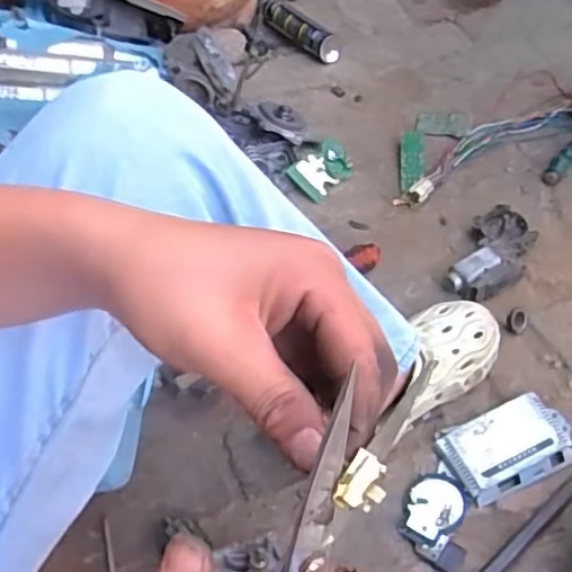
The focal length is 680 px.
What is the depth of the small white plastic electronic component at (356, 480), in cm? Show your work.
Edges: (376, 456), (341, 508)
Real span ≈ 2.2 cm
Apparent span = sqrt((376 - 341)^2 + (508 - 456)^2) = 63 px
Distance from the camera = focal length * real span / apparent span = 680 * 2.2 / 63 = 23.7 cm
